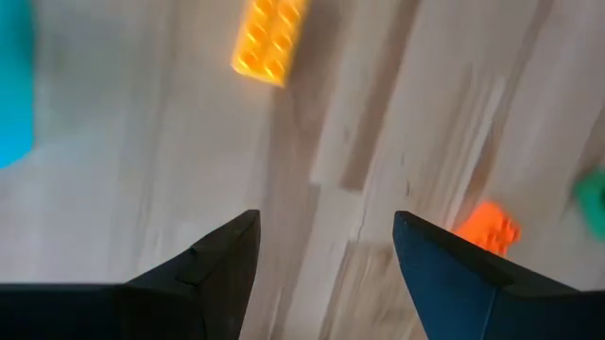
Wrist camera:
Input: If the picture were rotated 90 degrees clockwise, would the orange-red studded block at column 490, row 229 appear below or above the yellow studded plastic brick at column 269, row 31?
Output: Below
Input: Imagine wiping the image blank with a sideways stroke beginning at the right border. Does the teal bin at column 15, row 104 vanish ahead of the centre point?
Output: No
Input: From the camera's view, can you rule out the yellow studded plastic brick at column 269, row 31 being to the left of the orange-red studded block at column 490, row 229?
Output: No
